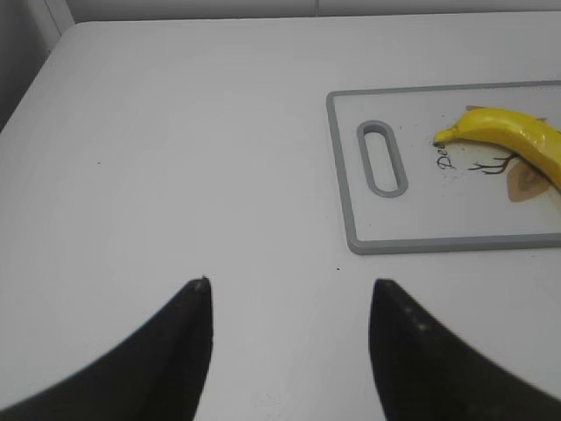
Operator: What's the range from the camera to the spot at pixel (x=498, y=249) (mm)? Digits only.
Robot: 386
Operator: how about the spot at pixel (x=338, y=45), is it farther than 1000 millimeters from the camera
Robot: No
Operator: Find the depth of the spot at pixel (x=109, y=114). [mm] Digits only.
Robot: 520
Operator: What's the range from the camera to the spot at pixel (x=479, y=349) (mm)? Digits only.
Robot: 331
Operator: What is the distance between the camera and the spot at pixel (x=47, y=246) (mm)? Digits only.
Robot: 402
